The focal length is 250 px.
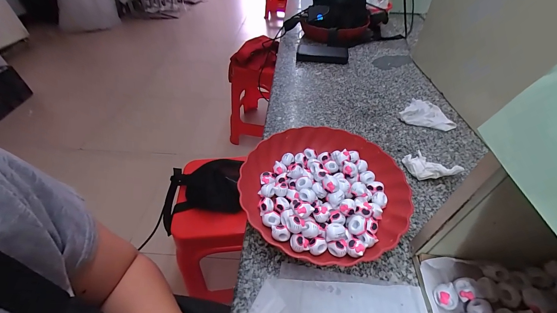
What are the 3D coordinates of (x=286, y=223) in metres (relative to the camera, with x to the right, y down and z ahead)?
(0.011, 0.093, 0.340)

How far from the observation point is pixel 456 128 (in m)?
0.54

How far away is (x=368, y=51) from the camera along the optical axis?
879 millimetres

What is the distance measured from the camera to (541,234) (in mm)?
309

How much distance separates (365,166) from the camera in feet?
1.38

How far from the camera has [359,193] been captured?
364 mm

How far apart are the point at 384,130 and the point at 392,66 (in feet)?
1.23

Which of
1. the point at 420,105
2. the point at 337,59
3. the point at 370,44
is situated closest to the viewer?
the point at 420,105

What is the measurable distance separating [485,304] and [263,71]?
128.0cm

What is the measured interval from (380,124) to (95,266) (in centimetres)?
55.5

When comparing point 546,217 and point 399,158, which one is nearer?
point 546,217

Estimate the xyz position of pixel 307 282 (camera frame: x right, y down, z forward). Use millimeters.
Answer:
(36, 155, 304)

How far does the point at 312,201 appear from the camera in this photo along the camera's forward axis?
358 mm

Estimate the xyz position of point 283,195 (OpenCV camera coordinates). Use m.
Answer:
(0.008, 0.061, 0.382)

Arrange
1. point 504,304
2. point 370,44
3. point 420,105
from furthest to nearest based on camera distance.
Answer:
point 370,44 > point 420,105 > point 504,304

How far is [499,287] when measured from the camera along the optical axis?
0.28 meters

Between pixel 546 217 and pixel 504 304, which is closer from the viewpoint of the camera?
pixel 546 217

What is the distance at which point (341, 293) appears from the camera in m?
0.30

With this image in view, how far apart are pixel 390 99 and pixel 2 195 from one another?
2.266 feet

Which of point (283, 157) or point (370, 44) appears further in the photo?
point (370, 44)

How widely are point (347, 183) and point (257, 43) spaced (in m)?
1.31

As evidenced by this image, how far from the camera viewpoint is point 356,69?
779 millimetres

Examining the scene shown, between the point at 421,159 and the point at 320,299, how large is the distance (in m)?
0.31
